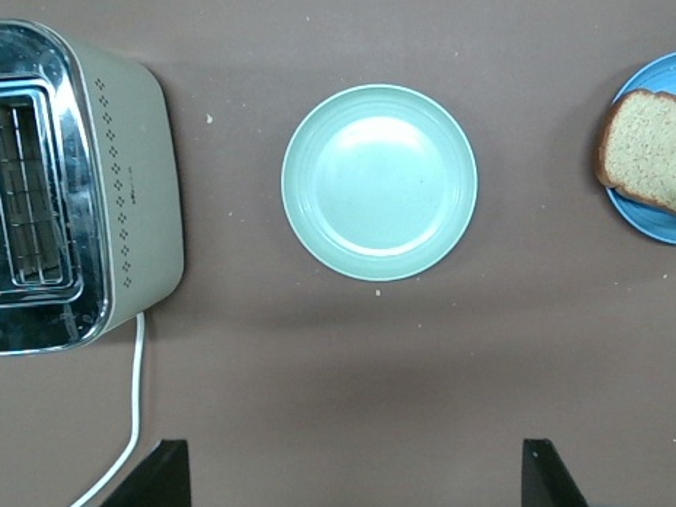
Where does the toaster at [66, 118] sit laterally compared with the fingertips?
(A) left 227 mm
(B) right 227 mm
(A) left 227 mm
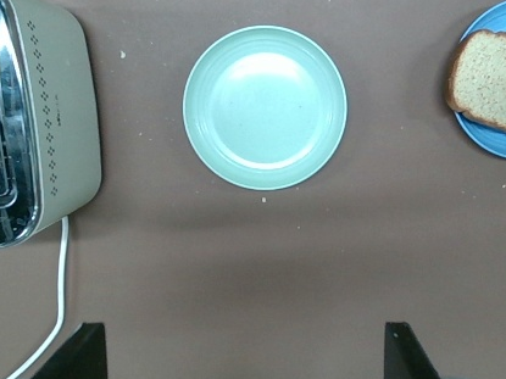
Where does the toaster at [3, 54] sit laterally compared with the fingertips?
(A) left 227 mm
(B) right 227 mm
(A) left 227 mm
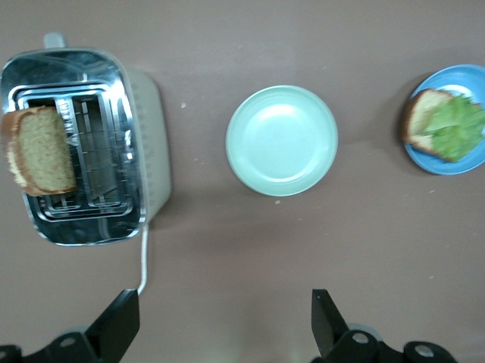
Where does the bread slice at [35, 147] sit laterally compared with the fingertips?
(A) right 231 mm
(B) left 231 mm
(B) left 231 mm
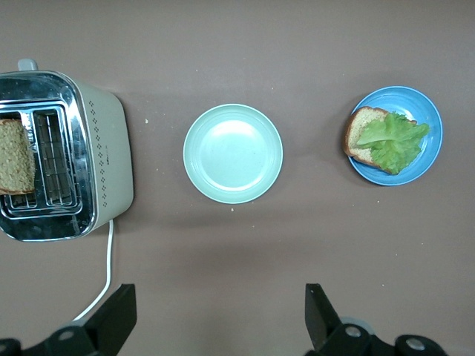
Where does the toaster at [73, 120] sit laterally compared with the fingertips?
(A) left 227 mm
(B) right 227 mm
(A) left 227 mm
